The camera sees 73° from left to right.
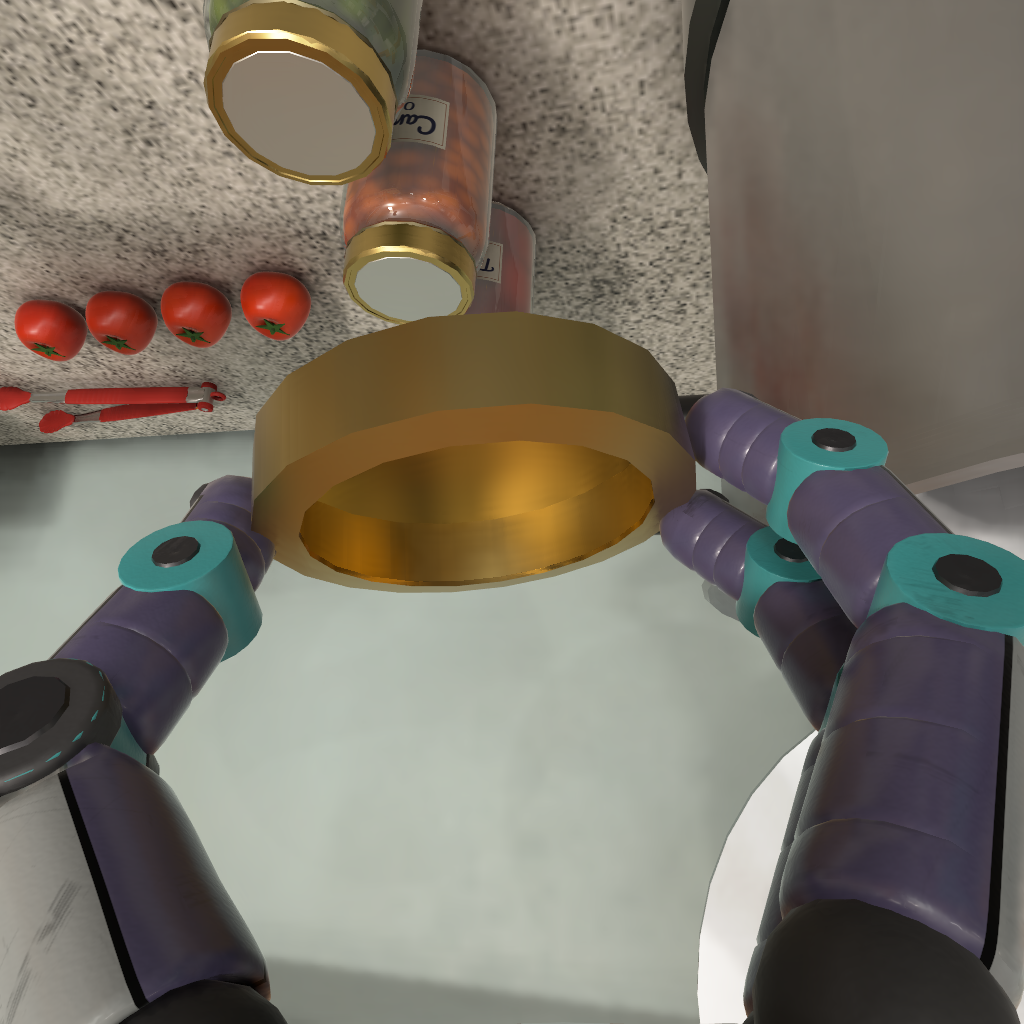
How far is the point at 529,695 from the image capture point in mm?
705

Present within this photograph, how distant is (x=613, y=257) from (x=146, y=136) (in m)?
0.319

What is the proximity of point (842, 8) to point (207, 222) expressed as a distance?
0.450 m

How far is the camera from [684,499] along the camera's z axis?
11.6cm

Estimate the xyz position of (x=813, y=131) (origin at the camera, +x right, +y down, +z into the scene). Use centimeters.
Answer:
(8.3, -10.5, 19.1)

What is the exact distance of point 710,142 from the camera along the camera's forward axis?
10.95 inches

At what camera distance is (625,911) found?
2.057ft

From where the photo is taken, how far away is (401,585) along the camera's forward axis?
13.6cm

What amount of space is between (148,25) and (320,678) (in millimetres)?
596

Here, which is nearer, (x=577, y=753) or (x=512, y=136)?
(x=512, y=136)

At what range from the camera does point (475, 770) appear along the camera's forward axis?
0.695 m

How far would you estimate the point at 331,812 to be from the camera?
0.717 meters

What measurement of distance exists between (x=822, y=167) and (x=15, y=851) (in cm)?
21.6

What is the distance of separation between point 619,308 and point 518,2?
10.57 inches

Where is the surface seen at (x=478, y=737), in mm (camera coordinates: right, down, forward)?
(-34, 230, 704)

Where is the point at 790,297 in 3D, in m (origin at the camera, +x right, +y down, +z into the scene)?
(0.077, -0.059, 0.191)

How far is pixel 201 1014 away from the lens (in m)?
0.051

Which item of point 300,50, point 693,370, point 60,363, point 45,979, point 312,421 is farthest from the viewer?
point 60,363

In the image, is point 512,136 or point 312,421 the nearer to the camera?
point 312,421

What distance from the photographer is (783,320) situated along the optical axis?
19.3cm

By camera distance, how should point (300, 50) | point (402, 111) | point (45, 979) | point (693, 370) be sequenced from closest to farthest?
point (45, 979)
point (300, 50)
point (402, 111)
point (693, 370)

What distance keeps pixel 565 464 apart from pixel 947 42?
134mm

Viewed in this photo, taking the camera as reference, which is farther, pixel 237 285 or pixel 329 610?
pixel 329 610
